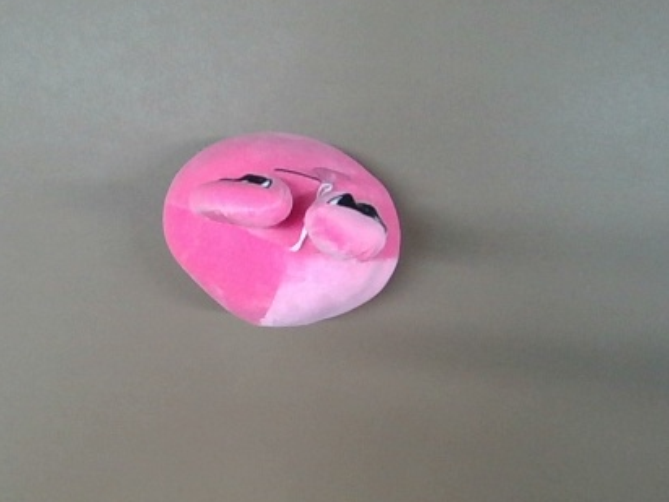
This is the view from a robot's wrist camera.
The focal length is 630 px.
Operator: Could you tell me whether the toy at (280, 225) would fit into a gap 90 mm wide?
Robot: Nope
